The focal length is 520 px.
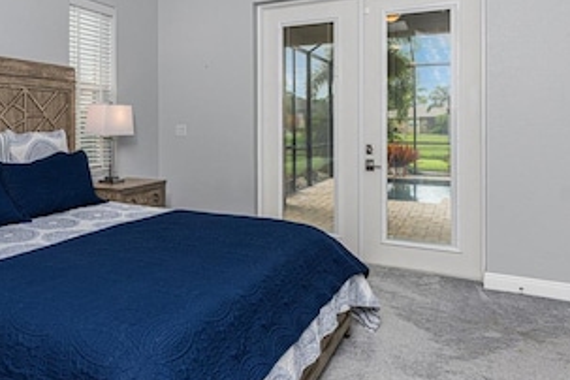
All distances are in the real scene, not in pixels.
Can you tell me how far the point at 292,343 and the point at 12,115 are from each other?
2.48 meters

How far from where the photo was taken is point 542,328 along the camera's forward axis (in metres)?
3.57

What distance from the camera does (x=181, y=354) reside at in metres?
1.42

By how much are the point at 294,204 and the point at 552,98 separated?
213 cm

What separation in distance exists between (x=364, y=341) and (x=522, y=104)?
6.97ft

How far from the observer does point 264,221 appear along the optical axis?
2971 mm

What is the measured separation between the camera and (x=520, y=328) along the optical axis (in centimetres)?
354

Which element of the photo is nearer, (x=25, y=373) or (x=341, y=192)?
(x=25, y=373)

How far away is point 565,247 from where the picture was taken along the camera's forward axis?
412cm

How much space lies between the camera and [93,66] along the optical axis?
418cm

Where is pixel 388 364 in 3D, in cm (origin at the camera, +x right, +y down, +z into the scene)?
(47, 85, 290)

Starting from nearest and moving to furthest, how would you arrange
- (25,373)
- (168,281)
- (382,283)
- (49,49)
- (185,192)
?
(25,373) → (168,281) → (49,49) → (382,283) → (185,192)

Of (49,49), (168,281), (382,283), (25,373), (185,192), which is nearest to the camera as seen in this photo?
(25,373)

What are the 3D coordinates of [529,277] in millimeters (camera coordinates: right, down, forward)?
(1640, 571, 4211)

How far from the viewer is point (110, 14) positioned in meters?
4.28

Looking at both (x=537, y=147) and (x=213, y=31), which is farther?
(x=213, y=31)

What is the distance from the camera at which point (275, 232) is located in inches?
105

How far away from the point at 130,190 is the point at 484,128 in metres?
2.71

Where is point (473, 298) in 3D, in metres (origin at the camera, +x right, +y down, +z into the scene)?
(1.22, 0.71, 4.05)

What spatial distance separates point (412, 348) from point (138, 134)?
9.71 ft

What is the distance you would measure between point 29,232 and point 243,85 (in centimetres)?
281

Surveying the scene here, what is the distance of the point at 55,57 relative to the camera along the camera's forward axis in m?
3.65
